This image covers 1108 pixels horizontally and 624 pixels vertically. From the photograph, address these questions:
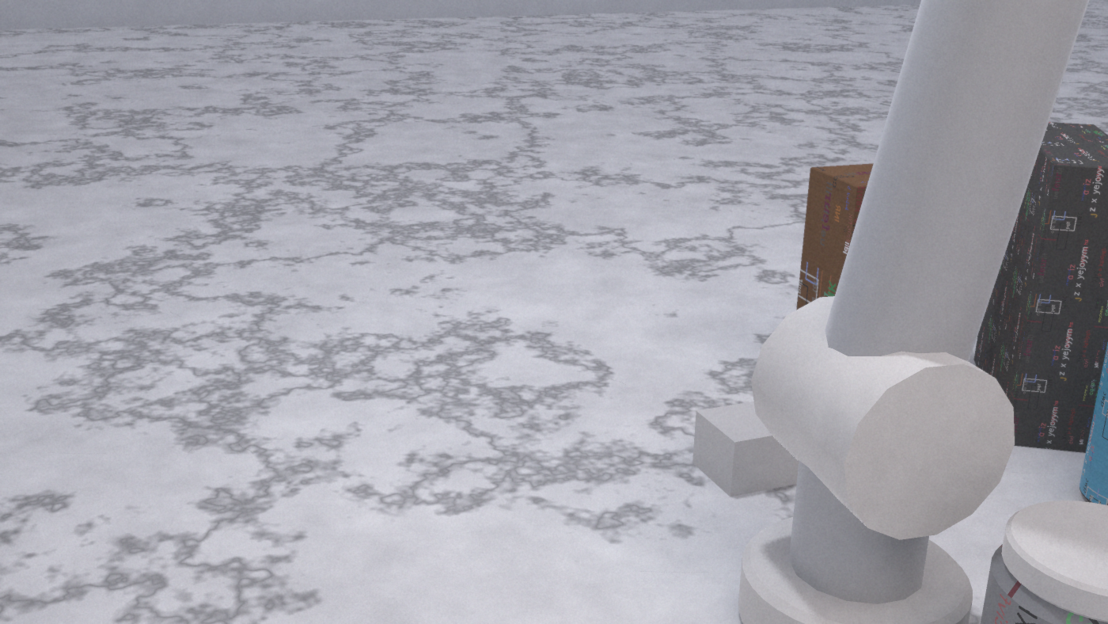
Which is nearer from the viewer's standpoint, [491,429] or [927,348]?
[927,348]

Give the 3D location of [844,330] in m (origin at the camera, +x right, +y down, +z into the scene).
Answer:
(0.139, 0.009, 0.550)

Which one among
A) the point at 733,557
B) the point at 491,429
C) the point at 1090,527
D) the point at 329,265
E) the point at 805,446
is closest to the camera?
the point at 1090,527

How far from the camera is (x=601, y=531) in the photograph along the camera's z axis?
2.299 ft

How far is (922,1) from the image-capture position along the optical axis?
0.525 m

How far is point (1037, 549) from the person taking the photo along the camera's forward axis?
487 mm

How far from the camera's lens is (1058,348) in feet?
2.604

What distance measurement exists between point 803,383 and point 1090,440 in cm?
29.3

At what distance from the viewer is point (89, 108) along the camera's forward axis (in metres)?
1.983

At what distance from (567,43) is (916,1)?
6.434 feet

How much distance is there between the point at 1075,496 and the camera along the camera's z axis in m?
0.755

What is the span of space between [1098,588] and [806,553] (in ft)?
0.509

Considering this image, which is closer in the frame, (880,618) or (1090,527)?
(1090,527)

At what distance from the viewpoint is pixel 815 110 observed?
6.954ft

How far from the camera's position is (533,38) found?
3084mm

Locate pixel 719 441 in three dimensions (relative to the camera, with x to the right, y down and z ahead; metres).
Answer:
(0.108, 0.084, 0.749)

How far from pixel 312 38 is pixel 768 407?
8.573 feet

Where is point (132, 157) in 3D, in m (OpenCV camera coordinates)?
(-0.599, -0.219, 1.633)

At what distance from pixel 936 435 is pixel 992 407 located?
0.099ft

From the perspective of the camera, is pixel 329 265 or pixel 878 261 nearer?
pixel 878 261

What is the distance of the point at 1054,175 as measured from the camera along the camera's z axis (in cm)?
75.6

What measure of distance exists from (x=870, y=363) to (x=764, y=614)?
0.145 metres

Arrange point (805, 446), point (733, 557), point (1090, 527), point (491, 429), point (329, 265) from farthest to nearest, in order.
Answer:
point (329, 265) → point (491, 429) → point (733, 557) → point (805, 446) → point (1090, 527)
